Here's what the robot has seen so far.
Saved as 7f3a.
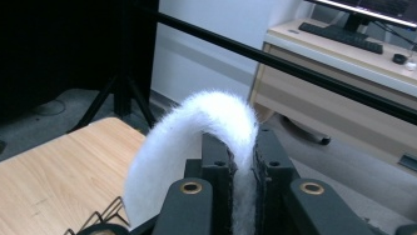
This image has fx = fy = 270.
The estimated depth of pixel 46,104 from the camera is 1.8m.
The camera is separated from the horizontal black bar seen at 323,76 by 1.0m.
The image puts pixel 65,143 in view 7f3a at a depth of 0.6m.
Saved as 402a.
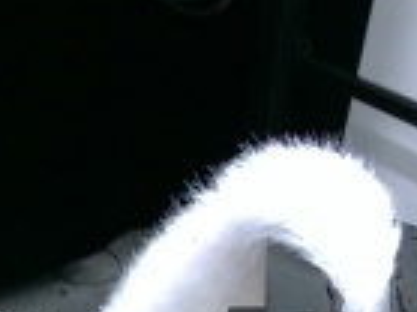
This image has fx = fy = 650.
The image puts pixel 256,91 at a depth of 1.5m.
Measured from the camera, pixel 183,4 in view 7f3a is 1.5m away.
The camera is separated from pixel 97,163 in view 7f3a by 0.6m.
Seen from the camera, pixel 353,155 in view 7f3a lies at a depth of 1.8m.
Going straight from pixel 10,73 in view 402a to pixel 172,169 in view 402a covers 0.5m.
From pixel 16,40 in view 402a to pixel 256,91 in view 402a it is 0.5m.
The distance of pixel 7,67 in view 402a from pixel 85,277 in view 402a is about 0.7m.
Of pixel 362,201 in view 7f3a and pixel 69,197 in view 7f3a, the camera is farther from pixel 362,201 in view 7f3a.
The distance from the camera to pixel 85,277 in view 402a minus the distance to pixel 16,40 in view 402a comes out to 0.5m.
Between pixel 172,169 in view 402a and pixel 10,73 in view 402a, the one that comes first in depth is pixel 10,73 in view 402a.
